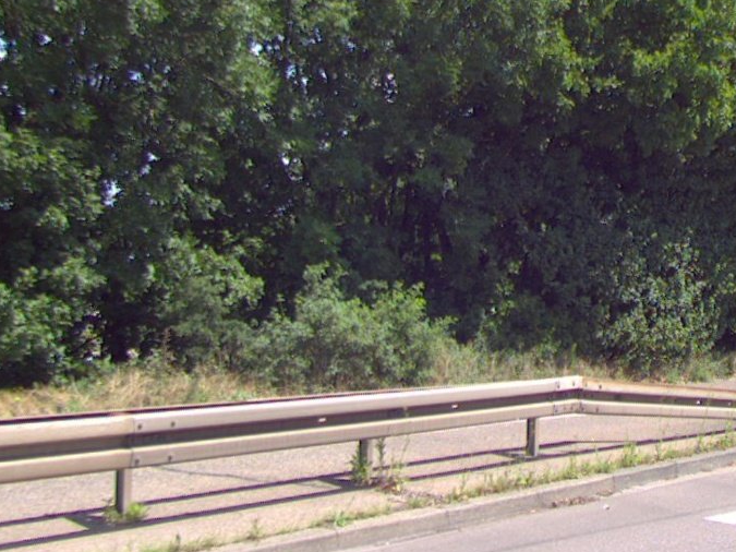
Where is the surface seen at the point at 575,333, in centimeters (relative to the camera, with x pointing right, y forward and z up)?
(296, 1515, -78)

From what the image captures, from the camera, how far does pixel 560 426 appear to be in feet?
36.1

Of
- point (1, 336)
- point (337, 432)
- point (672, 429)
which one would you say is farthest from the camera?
point (672, 429)

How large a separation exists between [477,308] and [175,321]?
14.4ft

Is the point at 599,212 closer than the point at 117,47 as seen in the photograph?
No

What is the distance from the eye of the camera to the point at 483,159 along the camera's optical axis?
1488cm

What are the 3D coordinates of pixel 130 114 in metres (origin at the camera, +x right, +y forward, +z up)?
(-2.62, 12.45, 1.74)

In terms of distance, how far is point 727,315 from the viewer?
1754 cm

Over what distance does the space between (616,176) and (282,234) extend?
17.0ft

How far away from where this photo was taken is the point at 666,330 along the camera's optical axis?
16.1 meters

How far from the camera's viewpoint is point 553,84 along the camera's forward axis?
13.7 m

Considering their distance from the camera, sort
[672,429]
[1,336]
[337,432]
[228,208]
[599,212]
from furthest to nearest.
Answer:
[599,212] > [228,208] > [672,429] > [1,336] > [337,432]

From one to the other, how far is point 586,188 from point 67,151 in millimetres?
7306

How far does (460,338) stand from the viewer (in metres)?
15.5

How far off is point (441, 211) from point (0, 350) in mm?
6267

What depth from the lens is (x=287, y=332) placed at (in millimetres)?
12285

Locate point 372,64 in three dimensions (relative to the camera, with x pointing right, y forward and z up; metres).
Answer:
(0.08, 13.60, 2.53)

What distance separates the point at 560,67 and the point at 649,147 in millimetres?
1888

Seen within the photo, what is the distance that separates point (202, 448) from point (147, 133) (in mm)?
6932

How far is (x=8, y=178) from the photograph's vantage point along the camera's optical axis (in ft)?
34.6

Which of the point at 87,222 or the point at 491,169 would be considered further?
the point at 491,169

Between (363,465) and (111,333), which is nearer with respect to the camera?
(363,465)

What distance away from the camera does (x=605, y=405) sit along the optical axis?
954 centimetres
